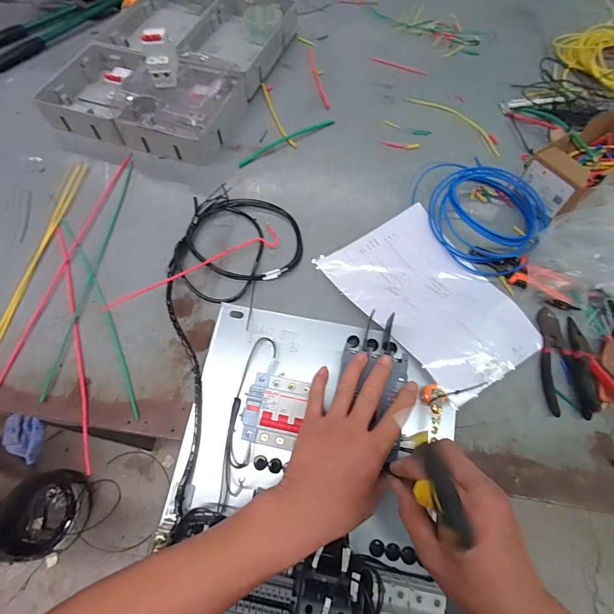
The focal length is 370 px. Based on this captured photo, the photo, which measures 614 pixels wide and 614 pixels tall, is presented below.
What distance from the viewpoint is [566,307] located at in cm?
54.5

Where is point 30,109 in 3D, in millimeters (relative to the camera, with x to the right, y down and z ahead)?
(-578, -412, 771)

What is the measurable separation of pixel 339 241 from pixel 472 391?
0.301 meters

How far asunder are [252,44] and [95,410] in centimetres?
82.3

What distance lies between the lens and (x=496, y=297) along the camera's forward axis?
0.550 m

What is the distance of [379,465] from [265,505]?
0.110 m

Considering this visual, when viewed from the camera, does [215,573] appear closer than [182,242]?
Yes

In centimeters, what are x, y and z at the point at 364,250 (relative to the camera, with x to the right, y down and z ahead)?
(9.4, -9.1, 59.7)

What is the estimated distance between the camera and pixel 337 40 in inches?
34.67

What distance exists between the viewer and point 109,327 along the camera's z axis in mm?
534

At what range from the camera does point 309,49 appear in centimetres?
85.7

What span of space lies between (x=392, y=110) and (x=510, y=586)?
780 millimetres

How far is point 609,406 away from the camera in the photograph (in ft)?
1.549

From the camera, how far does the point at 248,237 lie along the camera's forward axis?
61.1 centimetres

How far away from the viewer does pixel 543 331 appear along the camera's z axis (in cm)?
53.3

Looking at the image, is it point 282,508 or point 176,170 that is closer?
point 282,508

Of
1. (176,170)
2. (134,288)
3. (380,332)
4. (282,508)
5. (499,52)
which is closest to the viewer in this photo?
(282,508)

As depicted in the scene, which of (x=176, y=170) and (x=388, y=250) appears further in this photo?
(x=176, y=170)

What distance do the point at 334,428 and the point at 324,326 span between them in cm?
16.9

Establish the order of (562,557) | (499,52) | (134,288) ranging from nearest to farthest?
1. (134,288)
2. (499,52)
3. (562,557)

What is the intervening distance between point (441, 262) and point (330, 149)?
30.7 centimetres

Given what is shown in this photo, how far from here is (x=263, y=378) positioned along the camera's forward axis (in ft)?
1.422

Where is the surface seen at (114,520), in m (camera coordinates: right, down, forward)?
(-0.505, 0.561, 0.969)
